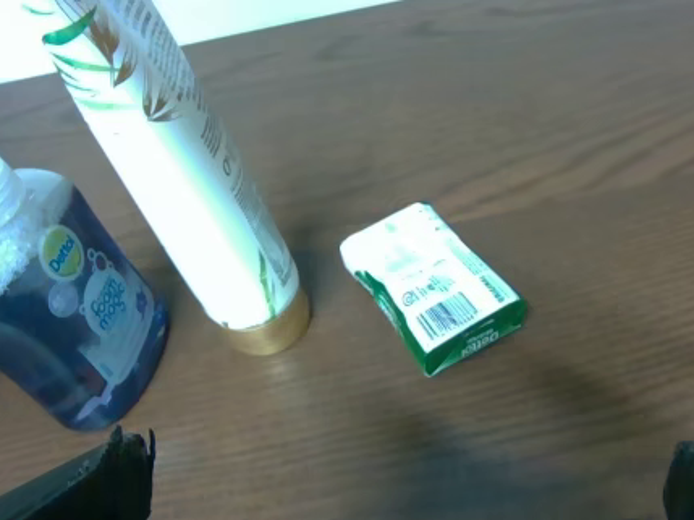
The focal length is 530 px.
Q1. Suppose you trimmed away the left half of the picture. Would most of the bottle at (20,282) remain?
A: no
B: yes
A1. A

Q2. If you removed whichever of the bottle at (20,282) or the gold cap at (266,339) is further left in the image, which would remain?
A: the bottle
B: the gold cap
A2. B

